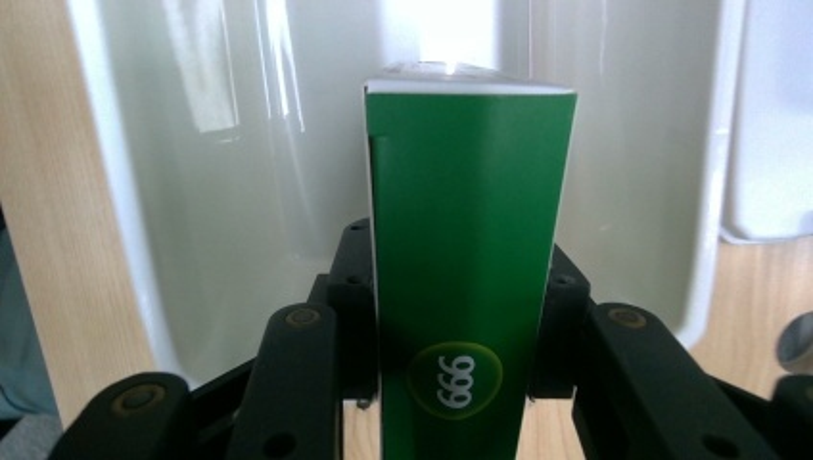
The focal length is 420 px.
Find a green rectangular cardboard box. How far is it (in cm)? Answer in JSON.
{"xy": [470, 127], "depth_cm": 6.3}
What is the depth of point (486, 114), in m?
0.062
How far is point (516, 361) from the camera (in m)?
0.078
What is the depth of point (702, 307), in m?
0.136
